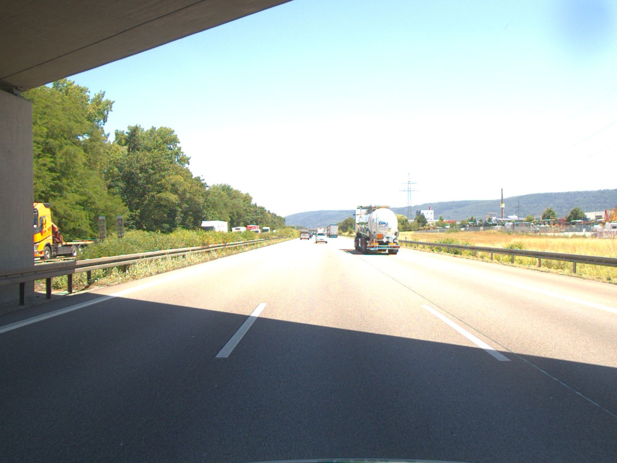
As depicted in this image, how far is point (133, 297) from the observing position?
1428cm

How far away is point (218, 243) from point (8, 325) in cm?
2824

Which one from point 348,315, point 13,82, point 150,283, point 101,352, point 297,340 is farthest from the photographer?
point 150,283

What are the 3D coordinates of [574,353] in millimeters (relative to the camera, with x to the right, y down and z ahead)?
(3429, 1501, 7914)

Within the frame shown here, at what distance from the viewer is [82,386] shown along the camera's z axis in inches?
245

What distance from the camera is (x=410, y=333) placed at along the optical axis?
9.43m

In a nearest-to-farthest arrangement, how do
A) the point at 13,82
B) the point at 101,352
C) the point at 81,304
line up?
1. the point at 101,352
2. the point at 81,304
3. the point at 13,82

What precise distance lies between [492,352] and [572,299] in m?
7.66

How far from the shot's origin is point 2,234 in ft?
46.7

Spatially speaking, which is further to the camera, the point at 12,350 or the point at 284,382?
the point at 12,350

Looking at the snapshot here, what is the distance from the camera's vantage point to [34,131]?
15.8 m

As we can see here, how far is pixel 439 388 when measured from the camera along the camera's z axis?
6074mm

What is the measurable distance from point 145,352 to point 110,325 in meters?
2.46

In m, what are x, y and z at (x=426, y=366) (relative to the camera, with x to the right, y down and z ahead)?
(1.36, 1.48, 7.14)

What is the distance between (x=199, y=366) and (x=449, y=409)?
2963 mm

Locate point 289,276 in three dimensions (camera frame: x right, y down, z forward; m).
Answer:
(-0.65, 1.48, 21.63)

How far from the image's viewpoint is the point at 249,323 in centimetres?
1039

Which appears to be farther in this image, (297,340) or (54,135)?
(54,135)

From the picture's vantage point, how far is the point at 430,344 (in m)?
8.57

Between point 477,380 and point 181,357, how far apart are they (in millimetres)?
3497

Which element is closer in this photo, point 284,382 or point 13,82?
point 284,382

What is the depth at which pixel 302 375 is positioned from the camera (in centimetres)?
663

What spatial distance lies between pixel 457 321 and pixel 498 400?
5035mm
